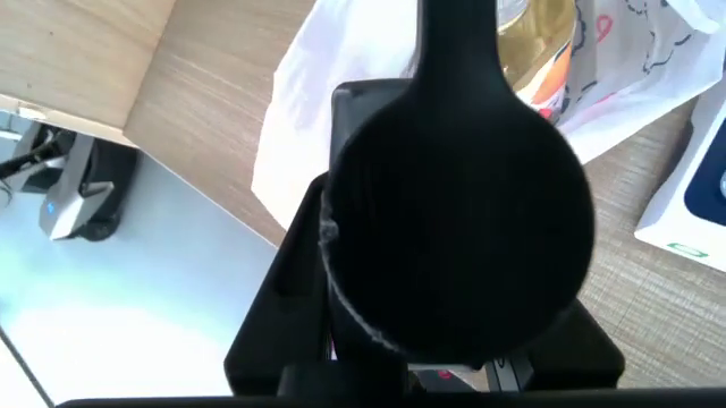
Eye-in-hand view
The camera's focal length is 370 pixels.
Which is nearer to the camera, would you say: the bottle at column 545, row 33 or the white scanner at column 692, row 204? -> the bottle
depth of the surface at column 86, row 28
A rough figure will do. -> 423 mm
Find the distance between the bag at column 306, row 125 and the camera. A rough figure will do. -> 305 mm
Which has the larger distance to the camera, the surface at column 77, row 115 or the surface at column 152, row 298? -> the surface at column 152, row 298
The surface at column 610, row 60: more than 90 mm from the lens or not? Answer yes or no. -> yes
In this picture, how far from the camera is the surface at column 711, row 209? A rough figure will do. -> 185 mm
